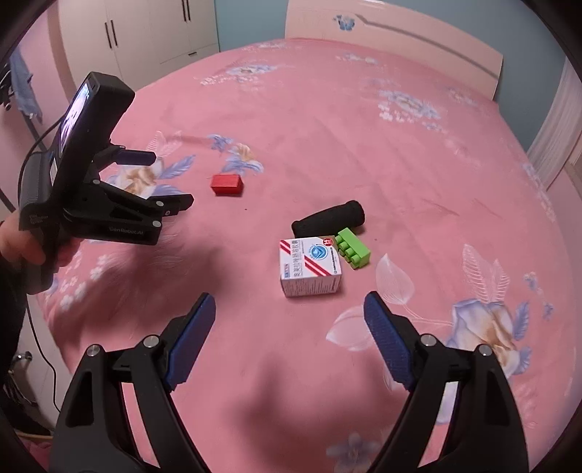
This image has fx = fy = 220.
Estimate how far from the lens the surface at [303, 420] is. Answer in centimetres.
14.5 centimeters

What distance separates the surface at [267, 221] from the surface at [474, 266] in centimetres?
29.2 centimeters

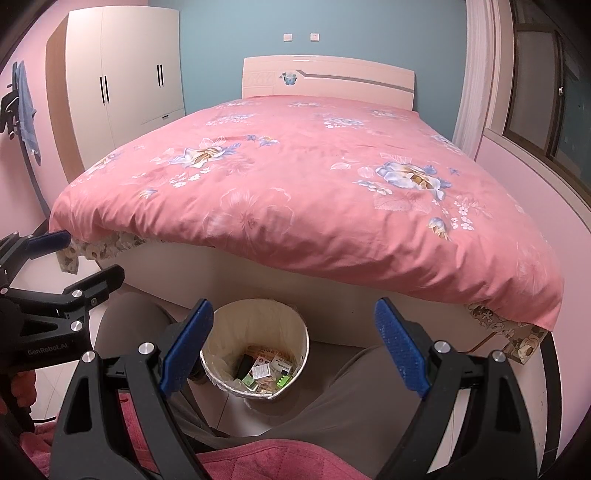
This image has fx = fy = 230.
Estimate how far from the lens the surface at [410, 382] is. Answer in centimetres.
6.5 centimeters

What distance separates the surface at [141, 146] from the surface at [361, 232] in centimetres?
99.9 centimeters

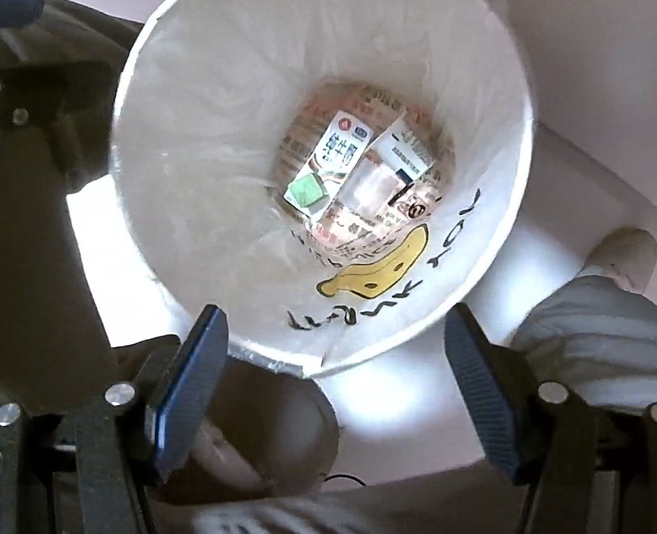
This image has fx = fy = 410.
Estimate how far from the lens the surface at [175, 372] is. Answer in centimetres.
8.9 centimeters

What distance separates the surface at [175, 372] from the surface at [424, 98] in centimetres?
34.2 centimeters

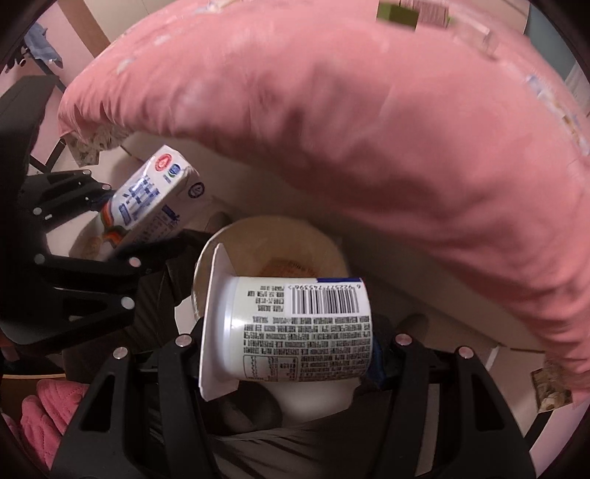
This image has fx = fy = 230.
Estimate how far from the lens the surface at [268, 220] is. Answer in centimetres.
35.6 centimeters

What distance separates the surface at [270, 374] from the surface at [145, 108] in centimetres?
22.6 centimeters

